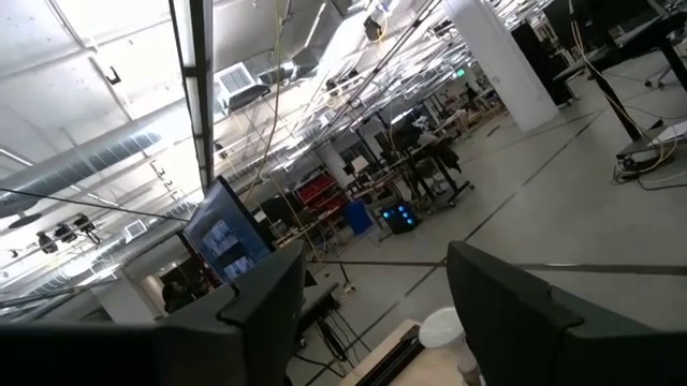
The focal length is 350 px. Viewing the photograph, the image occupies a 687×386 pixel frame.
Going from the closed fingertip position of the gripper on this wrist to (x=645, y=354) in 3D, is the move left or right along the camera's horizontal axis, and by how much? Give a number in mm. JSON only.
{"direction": "right", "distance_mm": 27}

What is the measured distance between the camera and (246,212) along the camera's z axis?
3.680ft

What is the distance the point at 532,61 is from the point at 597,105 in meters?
1.074

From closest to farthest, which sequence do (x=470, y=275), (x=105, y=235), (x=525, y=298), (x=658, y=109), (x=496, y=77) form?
(x=525, y=298), (x=470, y=275), (x=658, y=109), (x=105, y=235), (x=496, y=77)

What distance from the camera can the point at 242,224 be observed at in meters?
1.166

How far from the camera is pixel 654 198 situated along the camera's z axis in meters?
2.367

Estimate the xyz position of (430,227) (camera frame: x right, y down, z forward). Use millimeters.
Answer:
(1177, 446, 4697)

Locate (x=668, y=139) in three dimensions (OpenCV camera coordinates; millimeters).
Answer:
(2480, -420, 2638)

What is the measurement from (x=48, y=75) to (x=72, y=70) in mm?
154

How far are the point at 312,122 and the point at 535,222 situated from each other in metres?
3.432

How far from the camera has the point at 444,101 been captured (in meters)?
5.712

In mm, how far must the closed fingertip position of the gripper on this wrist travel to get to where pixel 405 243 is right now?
4750

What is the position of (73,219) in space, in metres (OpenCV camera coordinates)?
(-3.341, 0.303, 4.264)

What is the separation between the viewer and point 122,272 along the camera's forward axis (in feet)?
14.807

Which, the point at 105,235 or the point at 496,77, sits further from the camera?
the point at 496,77

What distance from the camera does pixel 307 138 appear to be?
17.646 ft

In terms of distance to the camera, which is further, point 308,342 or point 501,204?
point 501,204

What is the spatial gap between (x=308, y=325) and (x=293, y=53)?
12.309 ft

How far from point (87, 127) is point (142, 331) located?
409.4 cm

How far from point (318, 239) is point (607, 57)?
4.171 meters

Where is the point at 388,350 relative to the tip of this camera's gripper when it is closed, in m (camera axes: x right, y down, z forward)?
(0.110, 0.404, 0.834)

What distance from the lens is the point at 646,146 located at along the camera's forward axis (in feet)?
8.957

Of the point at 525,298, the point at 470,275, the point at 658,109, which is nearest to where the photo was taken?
the point at 525,298

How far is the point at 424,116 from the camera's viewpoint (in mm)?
5661

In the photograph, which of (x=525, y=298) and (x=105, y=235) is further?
(x=105, y=235)

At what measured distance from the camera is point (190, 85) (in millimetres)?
2250

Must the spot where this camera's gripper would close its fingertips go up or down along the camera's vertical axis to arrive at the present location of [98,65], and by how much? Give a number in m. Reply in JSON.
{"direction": "up", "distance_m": 1.044}
